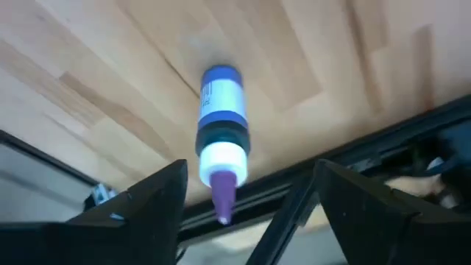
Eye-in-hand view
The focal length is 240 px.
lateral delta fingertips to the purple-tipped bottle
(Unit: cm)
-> Left by 1.7 cm
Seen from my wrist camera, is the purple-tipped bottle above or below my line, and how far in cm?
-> Up by 0.6 cm
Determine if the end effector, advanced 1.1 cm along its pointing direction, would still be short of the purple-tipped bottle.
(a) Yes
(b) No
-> a
